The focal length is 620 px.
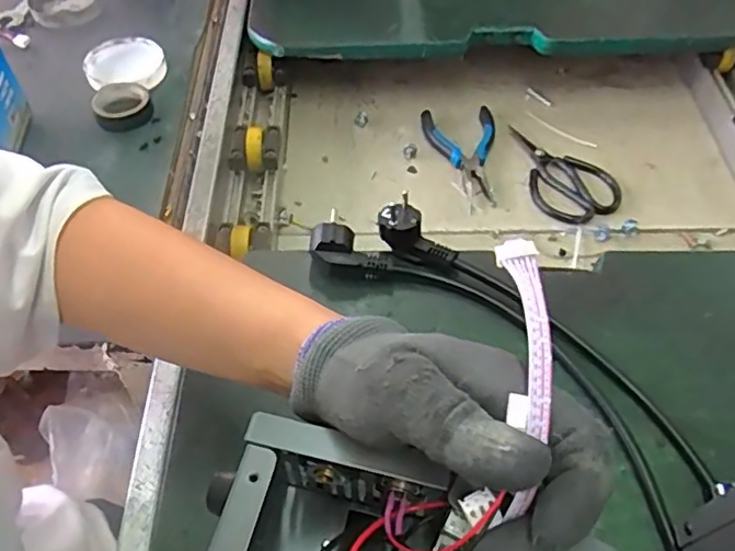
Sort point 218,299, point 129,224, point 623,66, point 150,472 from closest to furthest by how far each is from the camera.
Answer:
point 218,299 < point 129,224 < point 150,472 < point 623,66

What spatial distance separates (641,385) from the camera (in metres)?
0.474

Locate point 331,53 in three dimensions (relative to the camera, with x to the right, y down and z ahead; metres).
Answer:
(-0.043, -0.255, 0.737)

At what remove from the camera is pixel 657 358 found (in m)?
0.490

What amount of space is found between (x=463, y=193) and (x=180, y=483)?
0.447 m

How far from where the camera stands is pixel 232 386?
17.80 inches

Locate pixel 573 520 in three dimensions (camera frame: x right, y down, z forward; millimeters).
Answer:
(69, 83, 208)

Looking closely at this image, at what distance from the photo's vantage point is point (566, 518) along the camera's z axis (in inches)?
8.22

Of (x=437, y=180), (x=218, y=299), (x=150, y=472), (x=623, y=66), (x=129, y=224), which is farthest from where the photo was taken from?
(x=623, y=66)

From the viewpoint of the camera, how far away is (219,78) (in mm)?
700

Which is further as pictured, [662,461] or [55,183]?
[662,461]

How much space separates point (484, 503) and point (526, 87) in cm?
69.5

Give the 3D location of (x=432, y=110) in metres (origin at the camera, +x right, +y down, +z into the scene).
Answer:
(0.081, -0.209, 0.817)

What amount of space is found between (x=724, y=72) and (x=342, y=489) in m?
0.744

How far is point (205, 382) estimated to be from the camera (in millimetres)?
453

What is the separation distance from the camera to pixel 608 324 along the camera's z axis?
1.678 feet

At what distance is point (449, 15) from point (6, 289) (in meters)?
0.619

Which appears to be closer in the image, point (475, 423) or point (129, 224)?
point (475, 423)

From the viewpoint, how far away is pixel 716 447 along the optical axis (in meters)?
0.441

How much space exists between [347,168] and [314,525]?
474mm

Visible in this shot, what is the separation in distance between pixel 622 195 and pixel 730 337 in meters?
0.251

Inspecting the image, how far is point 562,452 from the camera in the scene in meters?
0.225
